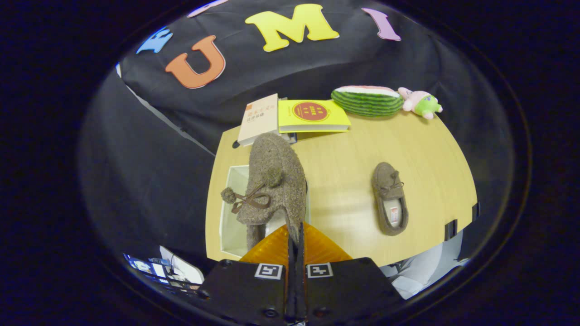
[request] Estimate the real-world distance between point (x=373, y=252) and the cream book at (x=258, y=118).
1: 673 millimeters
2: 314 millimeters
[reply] 1: 673 millimeters
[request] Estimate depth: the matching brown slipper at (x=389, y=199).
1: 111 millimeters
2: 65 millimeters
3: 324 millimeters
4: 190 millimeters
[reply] 3: 324 millimeters
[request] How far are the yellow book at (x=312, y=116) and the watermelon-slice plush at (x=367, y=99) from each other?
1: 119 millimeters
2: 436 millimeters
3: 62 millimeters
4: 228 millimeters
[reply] 4: 228 millimeters
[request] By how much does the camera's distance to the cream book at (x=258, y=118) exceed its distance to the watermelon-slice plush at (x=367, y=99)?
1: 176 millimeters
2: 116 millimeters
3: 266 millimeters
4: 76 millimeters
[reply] 2: 116 millimeters
